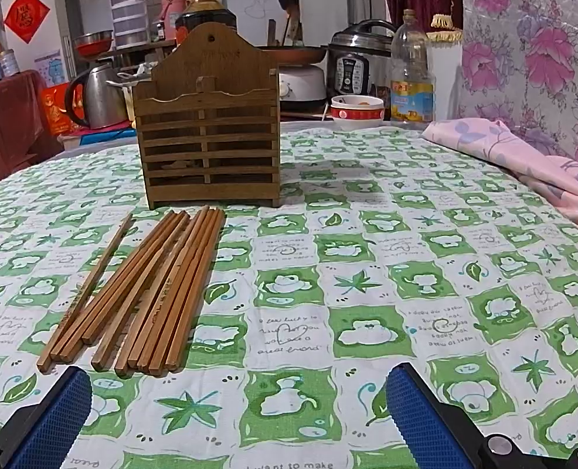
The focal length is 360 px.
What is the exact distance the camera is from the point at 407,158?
1.749ft

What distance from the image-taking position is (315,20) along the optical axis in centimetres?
206.4

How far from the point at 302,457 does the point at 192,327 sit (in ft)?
0.340

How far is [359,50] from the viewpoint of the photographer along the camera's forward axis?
0.907 meters

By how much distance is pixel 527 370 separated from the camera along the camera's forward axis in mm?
159

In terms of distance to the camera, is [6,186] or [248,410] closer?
[248,410]

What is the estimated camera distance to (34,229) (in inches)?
12.80

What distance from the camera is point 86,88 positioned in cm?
100.3

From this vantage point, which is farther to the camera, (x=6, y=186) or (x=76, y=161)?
(x=76, y=161)

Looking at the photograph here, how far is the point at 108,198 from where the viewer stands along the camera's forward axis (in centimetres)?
40.2

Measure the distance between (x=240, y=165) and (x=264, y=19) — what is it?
234.9 cm

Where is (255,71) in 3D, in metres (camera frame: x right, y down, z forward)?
(-0.032, -0.179, 0.365)

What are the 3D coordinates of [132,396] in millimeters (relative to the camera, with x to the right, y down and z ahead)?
(-73, 77, 147)

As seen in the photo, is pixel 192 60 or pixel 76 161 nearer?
pixel 192 60

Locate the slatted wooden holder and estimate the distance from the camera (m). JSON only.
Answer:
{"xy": [212, 150], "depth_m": 0.347}

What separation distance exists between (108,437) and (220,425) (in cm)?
5.1

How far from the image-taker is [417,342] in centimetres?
18.5

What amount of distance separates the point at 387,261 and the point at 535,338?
0.404ft
